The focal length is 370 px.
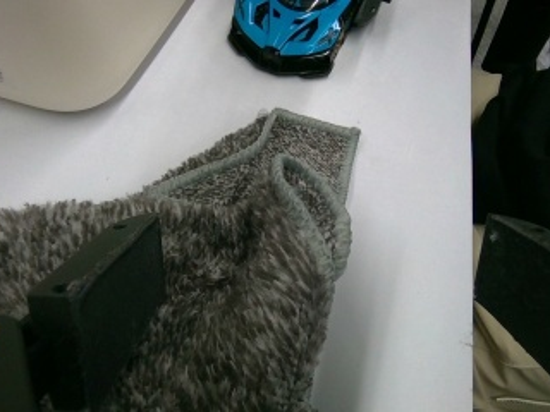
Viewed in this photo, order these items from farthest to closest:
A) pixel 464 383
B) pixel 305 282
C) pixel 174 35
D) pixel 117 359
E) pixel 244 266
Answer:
pixel 174 35
pixel 464 383
pixel 244 266
pixel 305 282
pixel 117 359

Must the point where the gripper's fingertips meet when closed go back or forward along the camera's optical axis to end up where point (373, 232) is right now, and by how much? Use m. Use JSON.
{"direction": "forward", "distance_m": 0.068}

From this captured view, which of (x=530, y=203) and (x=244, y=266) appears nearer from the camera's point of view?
(x=244, y=266)

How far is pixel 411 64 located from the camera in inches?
9.27

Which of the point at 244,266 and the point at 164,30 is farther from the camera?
the point at 164,30

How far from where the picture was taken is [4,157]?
18.7 cm

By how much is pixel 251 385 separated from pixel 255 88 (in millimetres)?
169

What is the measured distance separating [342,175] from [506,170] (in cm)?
17.8

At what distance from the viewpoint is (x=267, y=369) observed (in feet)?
0.303

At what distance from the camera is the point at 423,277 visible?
173 mm

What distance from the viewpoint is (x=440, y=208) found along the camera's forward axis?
0.622ft

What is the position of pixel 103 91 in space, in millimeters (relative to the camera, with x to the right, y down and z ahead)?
(-88, -59, 195)

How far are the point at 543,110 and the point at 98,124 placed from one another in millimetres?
334

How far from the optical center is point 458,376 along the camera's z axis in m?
0.154

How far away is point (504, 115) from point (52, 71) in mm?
340

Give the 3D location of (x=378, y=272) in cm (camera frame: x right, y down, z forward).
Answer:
(4.9, 3.1, 17.3)

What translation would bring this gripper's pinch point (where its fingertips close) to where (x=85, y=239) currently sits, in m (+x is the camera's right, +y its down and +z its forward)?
(-0.072, 0.003, 0.005)

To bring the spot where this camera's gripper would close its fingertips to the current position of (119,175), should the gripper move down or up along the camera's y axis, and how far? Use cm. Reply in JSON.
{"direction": "up", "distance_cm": 2.2}

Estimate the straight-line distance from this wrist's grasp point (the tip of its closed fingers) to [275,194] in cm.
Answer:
1.8

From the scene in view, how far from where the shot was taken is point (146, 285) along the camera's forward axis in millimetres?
87

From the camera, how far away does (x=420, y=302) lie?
16.7cm

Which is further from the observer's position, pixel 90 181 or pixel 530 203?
pixel 530 203

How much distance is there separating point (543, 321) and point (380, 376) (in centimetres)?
9.1

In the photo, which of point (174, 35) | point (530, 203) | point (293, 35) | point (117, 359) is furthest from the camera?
point (530, 203)

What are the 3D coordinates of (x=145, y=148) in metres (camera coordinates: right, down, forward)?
(-0.067, -0.030, 0.194)

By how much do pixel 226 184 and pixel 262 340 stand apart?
0.085m

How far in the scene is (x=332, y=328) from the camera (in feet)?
0.526
